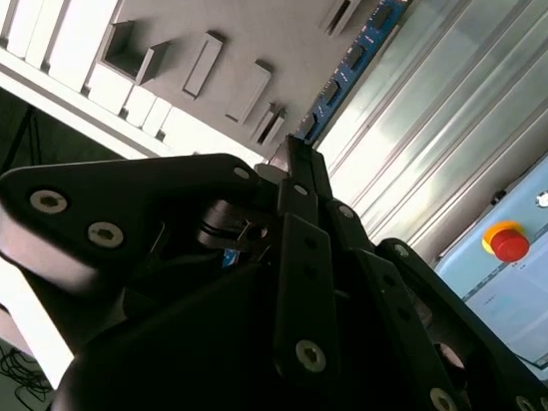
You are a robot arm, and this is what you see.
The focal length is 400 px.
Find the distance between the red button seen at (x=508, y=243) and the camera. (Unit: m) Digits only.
0.34
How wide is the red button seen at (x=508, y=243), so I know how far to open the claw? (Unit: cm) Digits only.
3
